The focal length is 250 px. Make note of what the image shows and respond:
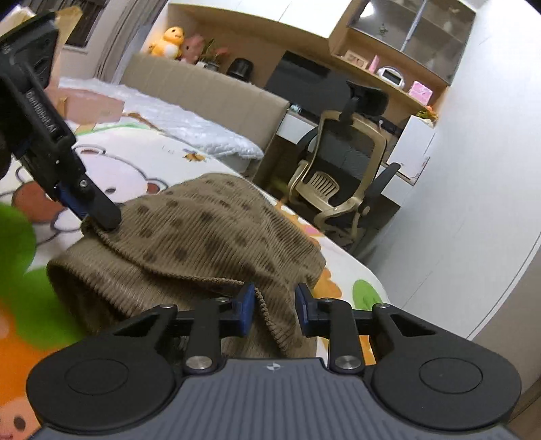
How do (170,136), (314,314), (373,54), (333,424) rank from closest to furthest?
(333,424), (314,314), (170,136), (373,54)

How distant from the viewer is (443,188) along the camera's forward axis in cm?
101.9

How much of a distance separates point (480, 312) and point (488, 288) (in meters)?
0.068

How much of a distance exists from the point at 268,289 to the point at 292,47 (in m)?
2.182

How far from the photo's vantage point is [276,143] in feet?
5.316

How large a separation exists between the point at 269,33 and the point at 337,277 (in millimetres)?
2032

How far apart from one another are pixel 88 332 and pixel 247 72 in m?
2.209

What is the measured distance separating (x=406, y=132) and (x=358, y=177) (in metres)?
0.510

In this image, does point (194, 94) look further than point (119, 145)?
Yes

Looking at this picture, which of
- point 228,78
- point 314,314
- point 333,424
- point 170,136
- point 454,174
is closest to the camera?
point 333,424

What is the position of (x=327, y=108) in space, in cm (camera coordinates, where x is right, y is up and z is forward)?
(38.2, 91.1, 169.3)

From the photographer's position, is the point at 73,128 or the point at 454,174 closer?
the point at 73,128

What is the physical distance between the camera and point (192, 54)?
5.944ft

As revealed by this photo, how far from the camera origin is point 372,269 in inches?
57.80

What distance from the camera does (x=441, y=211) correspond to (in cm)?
95.4

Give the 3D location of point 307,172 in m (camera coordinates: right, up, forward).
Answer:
(0.188, 0.344, 1.451)

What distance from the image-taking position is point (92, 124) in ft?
1.598

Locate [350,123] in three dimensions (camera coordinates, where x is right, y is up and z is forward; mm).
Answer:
(364, 527, 1117)

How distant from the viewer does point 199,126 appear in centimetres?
112.4

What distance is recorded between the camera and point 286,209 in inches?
20.56

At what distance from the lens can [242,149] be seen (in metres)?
1.178

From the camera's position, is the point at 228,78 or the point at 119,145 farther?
the point at 228,78

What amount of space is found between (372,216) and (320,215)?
2.126 ft
